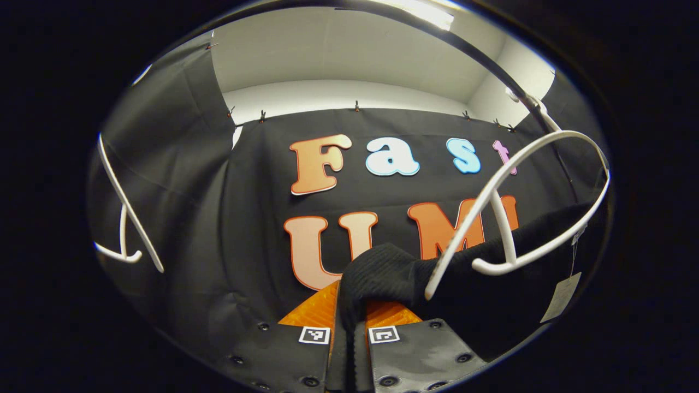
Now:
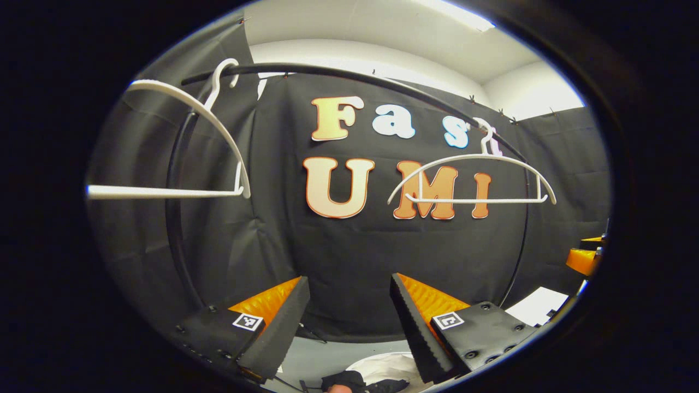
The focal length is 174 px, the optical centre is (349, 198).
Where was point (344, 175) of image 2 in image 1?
[339, 237]
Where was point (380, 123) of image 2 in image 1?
[375, 161]
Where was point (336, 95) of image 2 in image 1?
[318, 136]
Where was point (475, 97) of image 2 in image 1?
[468, 113]
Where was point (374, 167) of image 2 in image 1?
[377, 220]
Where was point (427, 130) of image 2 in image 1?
[432, 160]
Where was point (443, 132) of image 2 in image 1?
[451, 159]
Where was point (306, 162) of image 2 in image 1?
[287, 225]
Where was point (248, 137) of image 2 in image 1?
[219, 196]
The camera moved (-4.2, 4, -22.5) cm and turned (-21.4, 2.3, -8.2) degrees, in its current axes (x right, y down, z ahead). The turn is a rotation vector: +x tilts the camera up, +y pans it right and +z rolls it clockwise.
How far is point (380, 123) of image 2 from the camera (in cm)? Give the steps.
In image 1: (375, 161)
Lens distortion: too large to triangulate
Depth ≈ 86.2 cm
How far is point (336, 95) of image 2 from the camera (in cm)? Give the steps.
In image 1: (318, 136)
Lens distortion: too large to triangulate
Depth ≈ 84.7 cm
